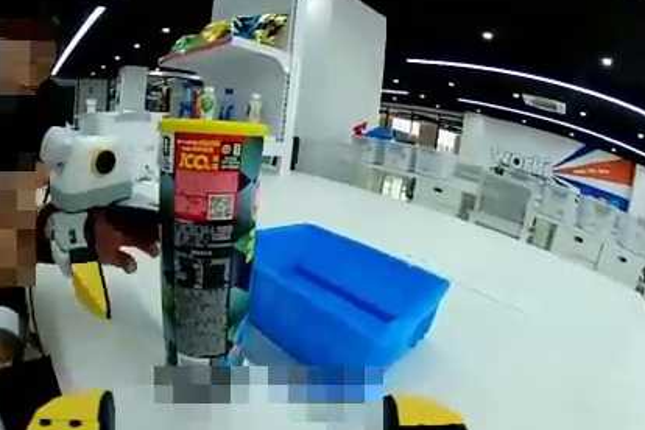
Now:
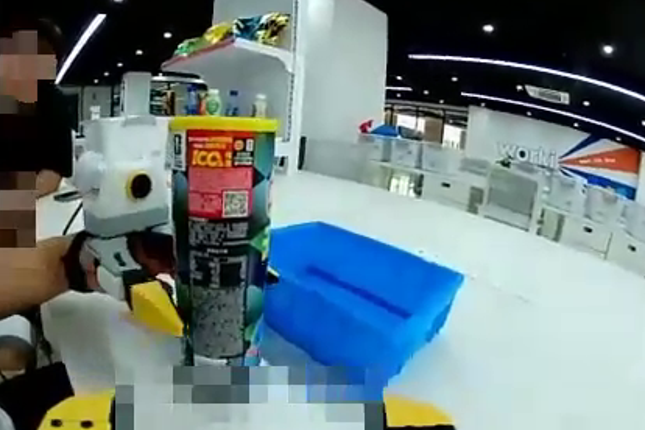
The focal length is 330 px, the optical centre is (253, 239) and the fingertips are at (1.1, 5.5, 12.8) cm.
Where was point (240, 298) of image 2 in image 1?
[223, 299]
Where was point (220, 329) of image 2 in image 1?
[203, 329]
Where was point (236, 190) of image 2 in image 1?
[221, 194]
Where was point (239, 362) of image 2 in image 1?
[221, 361]
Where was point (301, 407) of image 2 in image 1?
[282, 407]
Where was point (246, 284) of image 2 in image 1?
[230, 286]
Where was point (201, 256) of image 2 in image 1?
[186, 257]
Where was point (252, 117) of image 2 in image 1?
[243, 119]
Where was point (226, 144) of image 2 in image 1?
[214, 147]
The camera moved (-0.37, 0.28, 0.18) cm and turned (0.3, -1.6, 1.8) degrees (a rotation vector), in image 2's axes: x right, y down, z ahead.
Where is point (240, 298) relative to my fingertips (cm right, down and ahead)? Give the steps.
Same point in image 1: (223, 299)
Lens distortion: small
Corrected for the turn = (223, 299) rotated by (-0.3, 1.6, -1.8) degrees = (234, 301)
Disparity in x = 234 − 240 = -6 px, too small to triangulate
Estimated depth ≈ 21.1 cm
Right of the camera = (x − centre x) × depth ÷ focal length = (240 − 253) × 21.1 ÷ 330 = -0.8 cm
Down from the camera = (y − centre y) × depth ÷ focal length = (298 − 239) × 21.1 ÷ 330 = 3.8 cm
From the fingertips = (right, down, depth) − fingertips = (-0.8, 3.8, 21.1) − (1.1, 5.5, 12.8) = (-1.9, -1.7, 8.3) cm
Would closing now pinch that exact spot? no
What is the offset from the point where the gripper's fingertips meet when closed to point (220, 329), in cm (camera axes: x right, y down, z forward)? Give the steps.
Same point in image 1: (203, 329)
Lens distortion: small
Corrected for the turn = (203, 329) rotated by (-0.3, 1.6, -1.8) degrees = (215, 332)
Disparity in x = 215 − 220 = -5 px, too small to triangulate
Estimated depth ≈ 21.6 cm
Right of the camera ≈ -2.2 cm
Down from the camera ≈ 6.1 cm
From the fingertips = (right, down, depth) − fingertips = (-2.2, 6.1, 21.6) − (1.1, 5.5, 12.8) = (-3.3, 0.6, 8.8) cm
Would closing now pinch that exact spot? no
